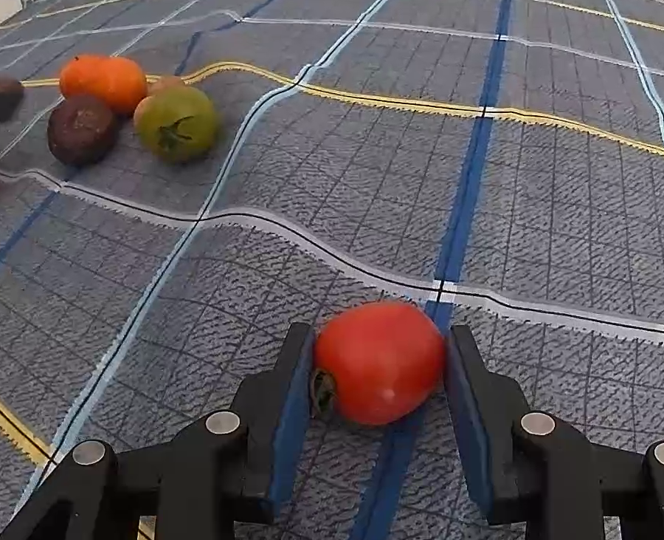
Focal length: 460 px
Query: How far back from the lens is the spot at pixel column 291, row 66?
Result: about 27 cm
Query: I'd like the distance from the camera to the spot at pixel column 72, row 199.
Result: about 21 cm
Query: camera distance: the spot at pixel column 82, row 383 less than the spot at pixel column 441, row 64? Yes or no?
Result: yes
